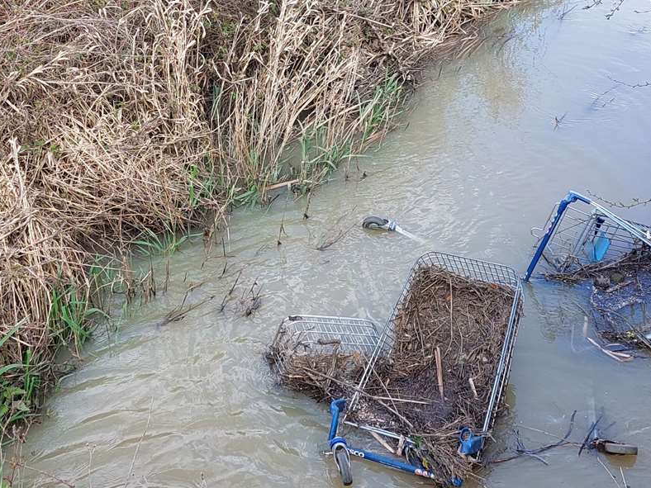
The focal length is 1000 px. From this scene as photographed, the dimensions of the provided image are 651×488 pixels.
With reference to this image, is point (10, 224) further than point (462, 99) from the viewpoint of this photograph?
No

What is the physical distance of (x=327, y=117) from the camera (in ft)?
25.2

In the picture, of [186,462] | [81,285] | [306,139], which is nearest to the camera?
[186,462]

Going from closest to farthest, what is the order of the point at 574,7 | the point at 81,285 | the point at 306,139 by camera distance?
the point at 81,285 < the point at 306,139 < the point at 574,7

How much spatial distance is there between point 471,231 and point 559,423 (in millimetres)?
1837

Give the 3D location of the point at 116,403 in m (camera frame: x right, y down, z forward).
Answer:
(-1.11, 0.84, 5.27)

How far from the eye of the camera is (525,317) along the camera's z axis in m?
5.89

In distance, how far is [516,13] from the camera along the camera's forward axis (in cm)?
1009

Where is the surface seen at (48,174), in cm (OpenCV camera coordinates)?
(-169, -42, 598)

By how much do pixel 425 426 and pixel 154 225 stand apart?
256 centimetres

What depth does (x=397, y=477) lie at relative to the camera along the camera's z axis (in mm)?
4773

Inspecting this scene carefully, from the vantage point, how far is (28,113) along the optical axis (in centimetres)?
599

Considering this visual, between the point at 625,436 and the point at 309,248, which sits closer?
the point at 625,436

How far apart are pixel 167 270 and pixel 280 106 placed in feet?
6.02

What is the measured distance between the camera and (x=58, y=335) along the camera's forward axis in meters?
5.52

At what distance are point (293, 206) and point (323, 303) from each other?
3.88ft

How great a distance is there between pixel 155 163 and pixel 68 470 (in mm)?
2261

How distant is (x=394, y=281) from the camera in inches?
244

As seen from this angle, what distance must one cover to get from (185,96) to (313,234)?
1275 mm

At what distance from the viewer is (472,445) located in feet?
15.4

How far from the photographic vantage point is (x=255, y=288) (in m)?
6.12

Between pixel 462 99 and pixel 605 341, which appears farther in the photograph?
pixel 462 99

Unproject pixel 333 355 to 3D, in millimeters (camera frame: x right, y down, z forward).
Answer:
(36, 581, 5258)
